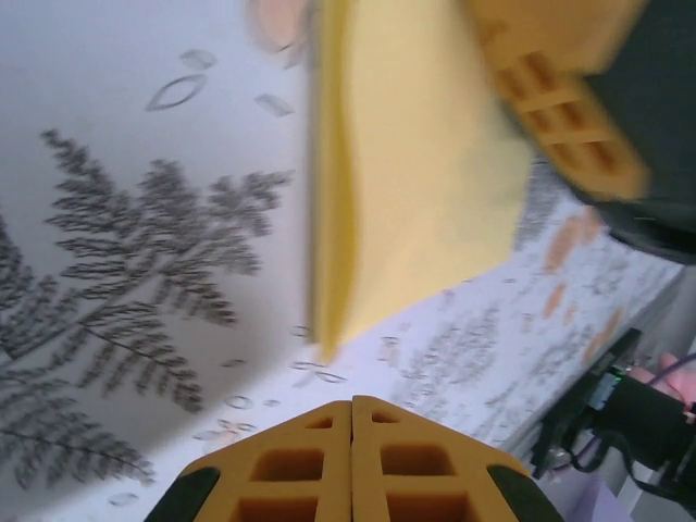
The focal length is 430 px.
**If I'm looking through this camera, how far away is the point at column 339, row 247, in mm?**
104 millimeters.

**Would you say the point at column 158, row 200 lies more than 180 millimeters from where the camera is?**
No.

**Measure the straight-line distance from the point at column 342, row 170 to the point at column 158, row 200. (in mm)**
40 millimeters.

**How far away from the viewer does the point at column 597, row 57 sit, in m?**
0.075 meters.

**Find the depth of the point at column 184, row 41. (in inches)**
2.5 inches.

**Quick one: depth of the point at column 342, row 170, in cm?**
9.5 centimeters.

